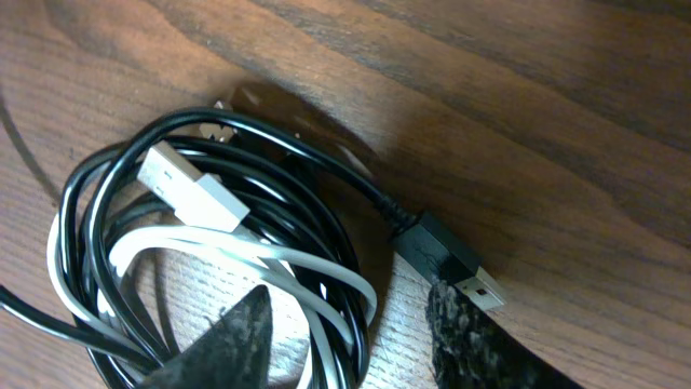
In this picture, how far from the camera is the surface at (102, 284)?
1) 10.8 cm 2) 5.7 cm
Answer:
1)
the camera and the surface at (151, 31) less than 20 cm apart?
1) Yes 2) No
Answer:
1)
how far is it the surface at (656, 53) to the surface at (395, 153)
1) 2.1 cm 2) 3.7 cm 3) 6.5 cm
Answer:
3)
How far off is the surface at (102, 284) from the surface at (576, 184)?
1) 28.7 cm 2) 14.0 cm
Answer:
2)
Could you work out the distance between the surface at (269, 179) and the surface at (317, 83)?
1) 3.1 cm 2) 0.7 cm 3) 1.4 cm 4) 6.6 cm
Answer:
1)
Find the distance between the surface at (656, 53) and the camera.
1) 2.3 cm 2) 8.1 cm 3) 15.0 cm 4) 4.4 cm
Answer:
2)
